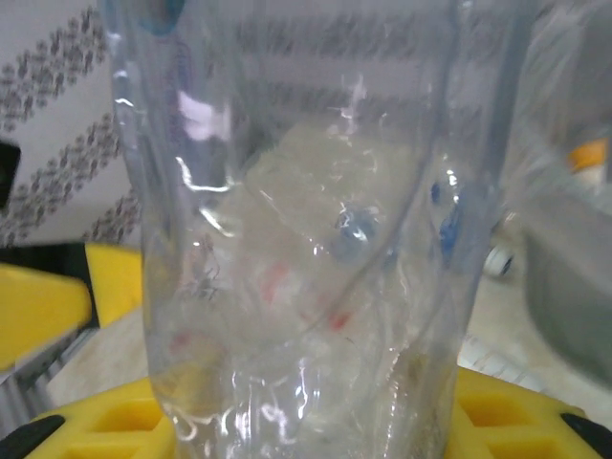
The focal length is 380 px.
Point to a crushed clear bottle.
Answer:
(306, 288)

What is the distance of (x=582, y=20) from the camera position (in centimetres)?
28.1

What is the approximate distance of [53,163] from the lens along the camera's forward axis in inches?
24.82

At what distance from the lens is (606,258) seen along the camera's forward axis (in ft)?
0.655

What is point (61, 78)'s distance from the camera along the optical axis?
59.8 centimetres

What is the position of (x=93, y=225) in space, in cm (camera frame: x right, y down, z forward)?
(-40.6, -1.6, 71.2)

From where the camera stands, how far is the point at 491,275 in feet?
1.566

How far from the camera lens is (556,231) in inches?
8.55

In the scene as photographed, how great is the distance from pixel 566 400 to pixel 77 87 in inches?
31.43

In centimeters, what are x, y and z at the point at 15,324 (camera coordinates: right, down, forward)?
(-10.5, 3.3, 13.5)

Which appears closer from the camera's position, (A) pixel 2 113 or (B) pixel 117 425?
(B) pixel 117 425

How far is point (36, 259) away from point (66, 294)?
11.4 centimetres

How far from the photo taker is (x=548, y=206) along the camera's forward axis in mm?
212

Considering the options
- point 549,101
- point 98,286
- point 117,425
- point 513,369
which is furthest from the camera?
point 513,369

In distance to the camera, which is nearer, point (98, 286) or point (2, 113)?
point (98, 286)

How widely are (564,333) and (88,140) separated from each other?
0.746 metres

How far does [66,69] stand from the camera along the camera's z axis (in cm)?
59.8

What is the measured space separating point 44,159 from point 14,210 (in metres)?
0.098
